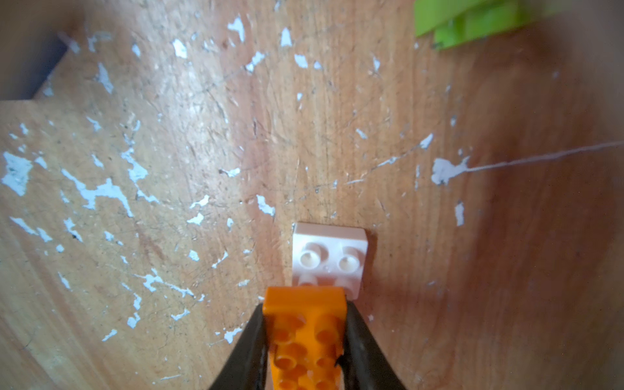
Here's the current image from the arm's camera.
Where along the depth axis is the point at (276,260), counting from the camera?
(a) 113 millimeters (b) 72 millimeters
-> a
How far is the point at (290,221) from me, looking through this camera?
(a) 217 millimeters (b) 452 millimeters (c) 104 millimeters (d) 942 millimeters
-> c
Report the depth value at the point at (399,192).
(a) 53 millimeters (b) 291 millimeters (c) 165 millimeters (d) 94 millimeters
-> d
the depth at the point at (311,90)?
(a) 40 millimeters (b) 82 millimeters (c) 168 millimeters
-> b
Report the depth value at the point at (529,123).
(a) 18 millimeters (b) 80 millimeters (c) 38 millimeters
-> b
